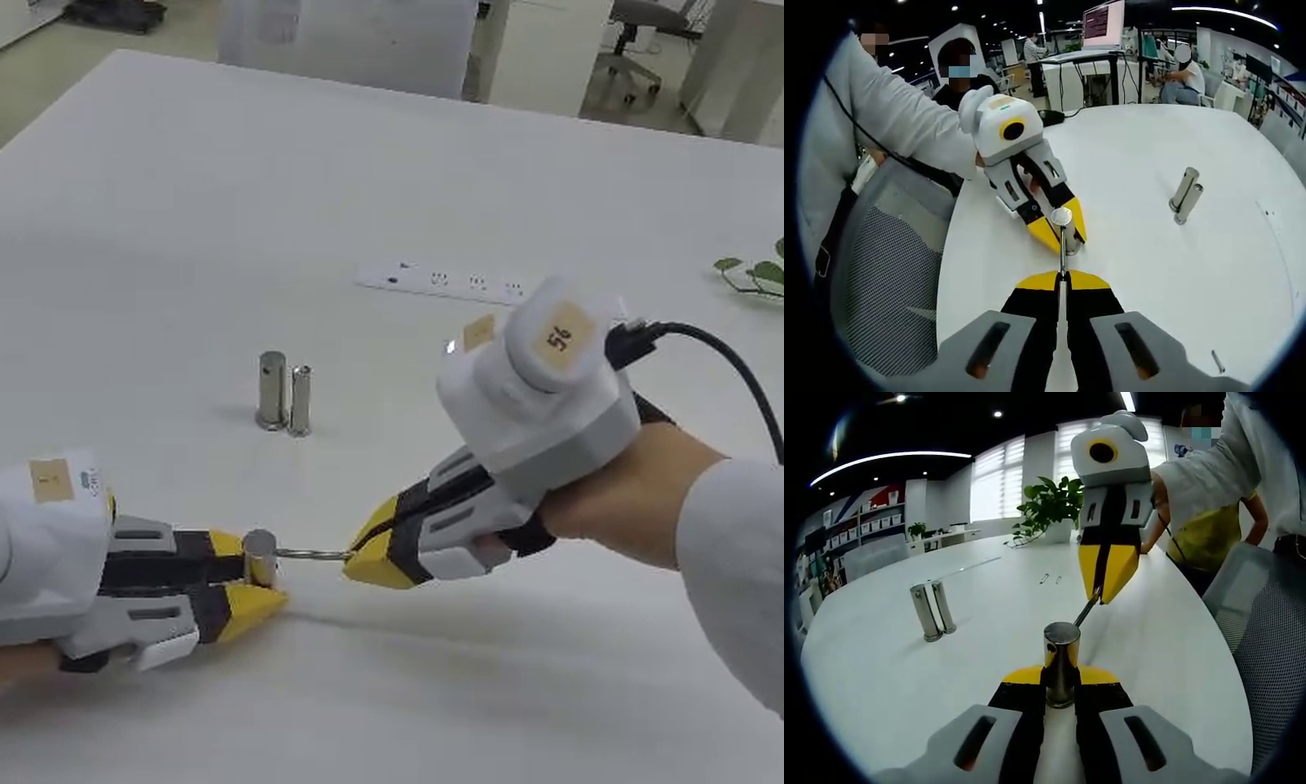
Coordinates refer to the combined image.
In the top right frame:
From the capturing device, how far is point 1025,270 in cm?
18.5

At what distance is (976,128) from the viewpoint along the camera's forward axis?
150 millimetres

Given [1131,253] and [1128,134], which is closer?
[1131,253]

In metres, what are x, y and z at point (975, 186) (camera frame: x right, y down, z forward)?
(-0.151, -0.020, 0.305)

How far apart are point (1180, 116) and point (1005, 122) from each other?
0.514 metres

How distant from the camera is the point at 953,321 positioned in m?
0.143

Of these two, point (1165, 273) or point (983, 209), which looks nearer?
point (1165, 273)

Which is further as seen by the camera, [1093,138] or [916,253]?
[1093,138]

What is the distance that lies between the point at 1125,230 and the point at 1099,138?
0.214 meters

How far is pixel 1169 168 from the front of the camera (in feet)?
0.825

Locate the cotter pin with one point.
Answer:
[1065, 249]

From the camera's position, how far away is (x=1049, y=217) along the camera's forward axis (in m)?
0.228

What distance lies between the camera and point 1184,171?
24.0 cm

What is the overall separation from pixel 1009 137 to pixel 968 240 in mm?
162

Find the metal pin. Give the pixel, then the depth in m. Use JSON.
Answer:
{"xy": [1063, 219], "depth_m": 0.147}

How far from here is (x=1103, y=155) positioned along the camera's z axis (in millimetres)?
299

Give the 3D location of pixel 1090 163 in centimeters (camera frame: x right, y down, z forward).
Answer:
(6.0, -5.7, 29.0)

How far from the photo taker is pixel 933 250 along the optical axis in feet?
0.737

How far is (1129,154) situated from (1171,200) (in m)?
0.120
